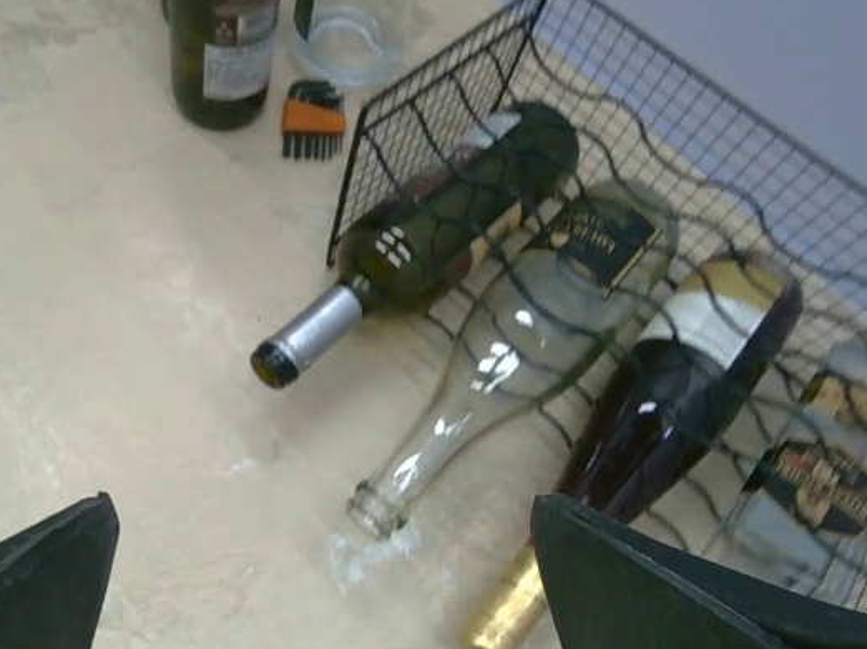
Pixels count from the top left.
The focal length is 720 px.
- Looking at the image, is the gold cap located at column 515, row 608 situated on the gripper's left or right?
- Hmm, right.
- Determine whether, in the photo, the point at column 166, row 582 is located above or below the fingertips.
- In the photo, the point at column 166, row 582 is below the fingertips.
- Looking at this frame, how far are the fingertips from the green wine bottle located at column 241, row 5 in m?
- The green wine bottle located at column 241, row 5 is 0.394 meters away.
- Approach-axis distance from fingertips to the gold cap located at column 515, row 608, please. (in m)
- About 0.094 meters.
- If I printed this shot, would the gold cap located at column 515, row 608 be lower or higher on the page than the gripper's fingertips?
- In the shot, the gold cap located at column 515, row 608 appears lower than the gripper's fingertips.
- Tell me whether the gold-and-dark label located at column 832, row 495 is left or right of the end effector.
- Right, no doubt.
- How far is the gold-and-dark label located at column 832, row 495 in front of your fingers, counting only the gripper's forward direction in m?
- 0.142 meters.
